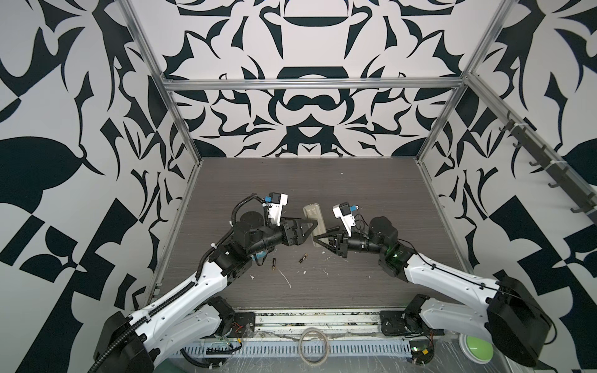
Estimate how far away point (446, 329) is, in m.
0.587
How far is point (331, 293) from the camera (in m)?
0.824
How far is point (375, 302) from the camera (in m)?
0.801
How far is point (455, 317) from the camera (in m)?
0.562
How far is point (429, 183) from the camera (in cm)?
119.3
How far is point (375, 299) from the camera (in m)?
0.808
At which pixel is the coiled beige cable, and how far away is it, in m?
(313, 328), 0.768 m
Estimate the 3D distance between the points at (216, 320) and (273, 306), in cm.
22.1
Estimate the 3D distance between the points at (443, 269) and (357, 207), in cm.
24.5
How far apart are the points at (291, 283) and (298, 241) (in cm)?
31.6
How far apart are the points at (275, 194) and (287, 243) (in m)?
0.135
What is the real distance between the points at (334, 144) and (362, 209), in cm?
38.1
